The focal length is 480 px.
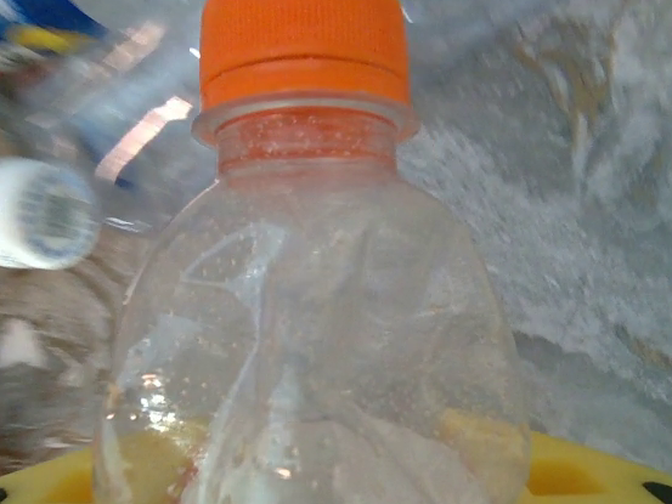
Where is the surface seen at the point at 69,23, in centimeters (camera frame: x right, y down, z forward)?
(-8.4, -7.2, 14.5)

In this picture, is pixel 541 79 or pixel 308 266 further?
pixel 541 79

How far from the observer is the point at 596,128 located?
128 millimetres

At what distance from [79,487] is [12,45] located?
146mm

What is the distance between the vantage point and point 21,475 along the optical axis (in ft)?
0.215

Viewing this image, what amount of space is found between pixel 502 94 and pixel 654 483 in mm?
105

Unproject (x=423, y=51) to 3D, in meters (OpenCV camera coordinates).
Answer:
(0.026, -0.060, 0.144)

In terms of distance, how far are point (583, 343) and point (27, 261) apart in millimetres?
145

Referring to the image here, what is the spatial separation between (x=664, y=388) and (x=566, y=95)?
0.258ft

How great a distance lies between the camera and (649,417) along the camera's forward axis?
11.4 centimetres

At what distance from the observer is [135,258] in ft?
0.515

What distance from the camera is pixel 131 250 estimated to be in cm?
15.8

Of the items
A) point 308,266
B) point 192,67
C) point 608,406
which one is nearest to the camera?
point 308,266

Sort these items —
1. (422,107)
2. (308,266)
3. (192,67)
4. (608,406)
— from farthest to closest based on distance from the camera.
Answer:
(192,67) → (422,107) → (608,406) → (308,266)

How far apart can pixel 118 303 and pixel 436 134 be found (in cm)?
11.6

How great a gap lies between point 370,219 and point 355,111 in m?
0.018

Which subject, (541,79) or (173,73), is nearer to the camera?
(541,79)

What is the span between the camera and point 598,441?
0.115 metres

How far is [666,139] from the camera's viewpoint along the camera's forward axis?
12.4 cm

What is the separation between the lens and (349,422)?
2.11 inches

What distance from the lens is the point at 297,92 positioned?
0.071m

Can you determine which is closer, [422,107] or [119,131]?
[422,107]

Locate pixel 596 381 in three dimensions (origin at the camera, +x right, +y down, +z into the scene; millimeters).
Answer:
(64, 32, 118)
